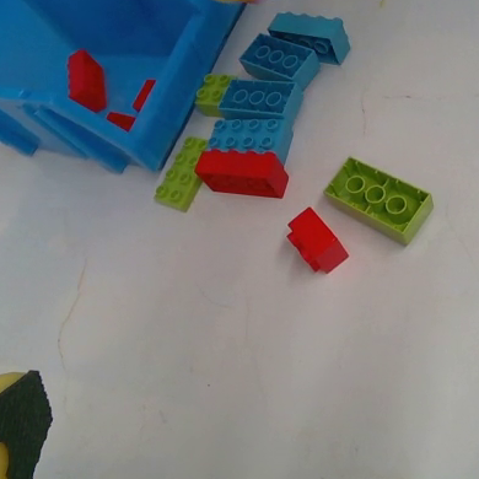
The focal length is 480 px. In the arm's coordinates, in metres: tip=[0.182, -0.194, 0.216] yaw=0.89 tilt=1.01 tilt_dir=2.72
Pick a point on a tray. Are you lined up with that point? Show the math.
Tray: pixel (176, 84)
Going straight down, the gripper lands at: (425, 453)
Error right in the picture ~ -0.151 m
Error up in the picture ~ 0.274 m
Picture right, in the arm's axes = (cos(yaw), sin(yaw)) = (cos(0.89), sin(0.89)) = (0.629, 0.777)
Picture up, in the arm's axes = (-sin(yaw), cos(yaw)) = (-0.777, 0.629)
Move = error right * picture right + error up * picture up = -0.151 * (0.629, 0.777) + 0.274 * (-0.777, 0.629) = (-0.308, 0.055) m
Goal = tip + move = (0.182, -0.194) + (-0.308, 0.055) = (-0.126, -0.139) m
Distance to move = sqrt((-0.308)**2 + 0.055**2) = 0.313 m
Lined up (within 0.02 m)? 0.313 >= 0.02, so no
